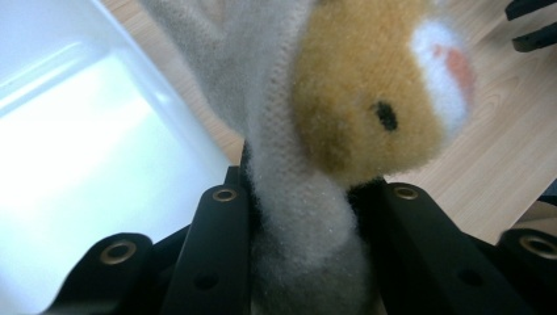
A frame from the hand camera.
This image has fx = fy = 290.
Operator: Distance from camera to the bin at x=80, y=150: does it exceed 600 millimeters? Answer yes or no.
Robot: no
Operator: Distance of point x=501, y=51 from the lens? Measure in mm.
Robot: It's about 336 millimeters away.
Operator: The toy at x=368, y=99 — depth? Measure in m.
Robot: About 0.064 meters.
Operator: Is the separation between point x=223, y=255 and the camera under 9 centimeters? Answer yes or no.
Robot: yes
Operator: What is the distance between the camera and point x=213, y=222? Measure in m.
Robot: Estimated at 0.068 meters.
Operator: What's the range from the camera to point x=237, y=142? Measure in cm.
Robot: Depth: 27.1 centimeters.
